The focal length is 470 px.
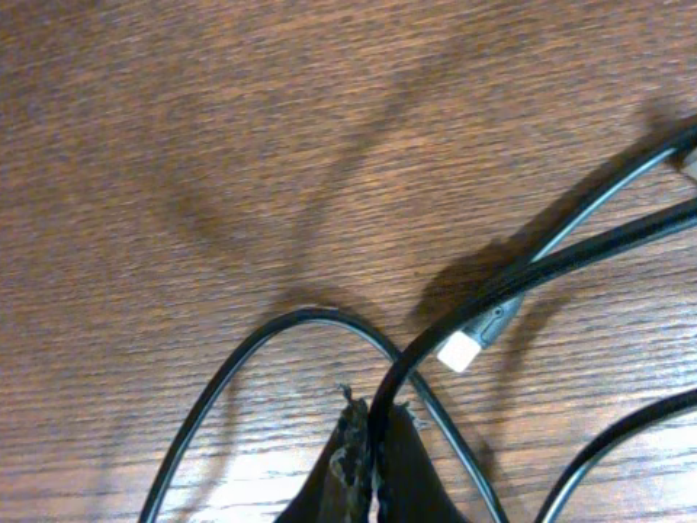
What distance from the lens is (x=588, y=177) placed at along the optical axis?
96 millimetres

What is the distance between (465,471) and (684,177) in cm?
8.2

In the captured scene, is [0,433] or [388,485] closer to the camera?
[388,485]

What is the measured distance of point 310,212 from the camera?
0.366ft

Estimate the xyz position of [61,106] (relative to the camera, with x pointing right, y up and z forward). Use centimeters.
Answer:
(-7.1, 3.9, 12.3)

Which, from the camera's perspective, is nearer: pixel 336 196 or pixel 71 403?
pixel 336 196

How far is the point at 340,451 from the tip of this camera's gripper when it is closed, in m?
0.024

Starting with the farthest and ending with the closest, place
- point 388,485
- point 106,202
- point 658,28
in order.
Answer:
point 106,202 → point 658,28 → point 388,485

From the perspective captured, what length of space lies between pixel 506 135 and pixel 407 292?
0.135ft

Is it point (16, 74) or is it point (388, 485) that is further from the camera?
point (16, 74)

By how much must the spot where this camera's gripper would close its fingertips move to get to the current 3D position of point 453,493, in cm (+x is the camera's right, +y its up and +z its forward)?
(1.9, -2.3, 1.8)

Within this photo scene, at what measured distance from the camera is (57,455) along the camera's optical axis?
0.139 metres

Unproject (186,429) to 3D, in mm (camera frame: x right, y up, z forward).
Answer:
(-42, -44, 127)

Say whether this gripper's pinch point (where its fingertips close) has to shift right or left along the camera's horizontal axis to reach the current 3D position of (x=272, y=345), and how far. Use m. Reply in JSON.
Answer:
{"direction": "left", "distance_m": 0.025}

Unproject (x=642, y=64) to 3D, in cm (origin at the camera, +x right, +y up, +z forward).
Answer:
(6.0, 4.0, 9.1)

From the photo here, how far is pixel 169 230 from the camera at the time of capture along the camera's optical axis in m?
0.121

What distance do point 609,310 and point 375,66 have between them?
74 mm

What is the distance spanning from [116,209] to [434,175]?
80 mm

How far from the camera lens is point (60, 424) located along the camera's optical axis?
0.137 m

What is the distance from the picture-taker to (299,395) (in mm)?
119

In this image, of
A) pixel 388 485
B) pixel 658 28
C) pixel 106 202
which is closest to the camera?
pixel 388 485

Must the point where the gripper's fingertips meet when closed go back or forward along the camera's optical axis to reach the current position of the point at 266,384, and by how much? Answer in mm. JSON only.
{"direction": "forward", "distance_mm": 26}

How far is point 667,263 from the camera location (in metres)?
0.095

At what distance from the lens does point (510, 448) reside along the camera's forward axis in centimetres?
10.9

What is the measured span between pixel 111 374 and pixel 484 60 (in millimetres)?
122

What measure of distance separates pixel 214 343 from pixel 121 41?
7.6 cm

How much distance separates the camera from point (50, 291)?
131mm
